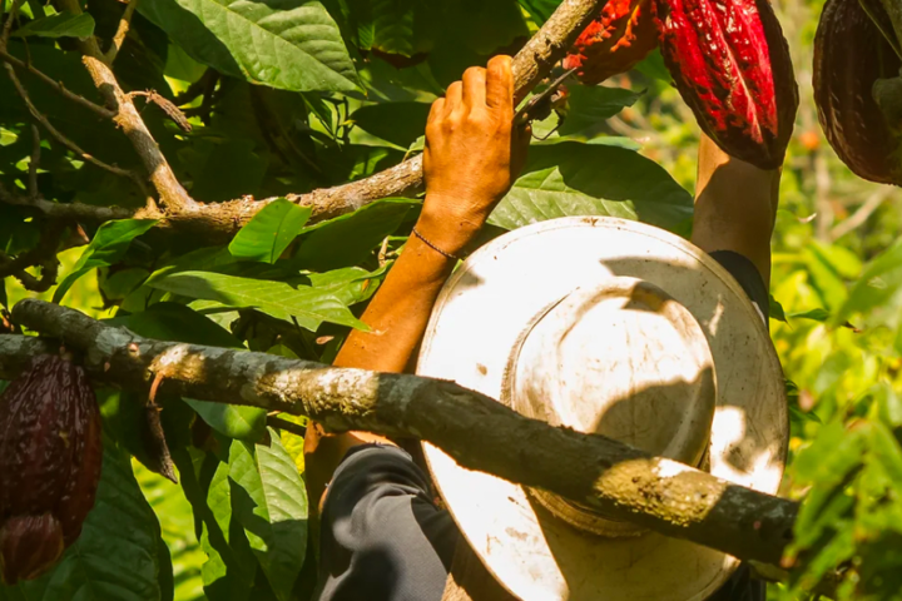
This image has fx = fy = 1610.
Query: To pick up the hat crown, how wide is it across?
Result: About 0.5 ft
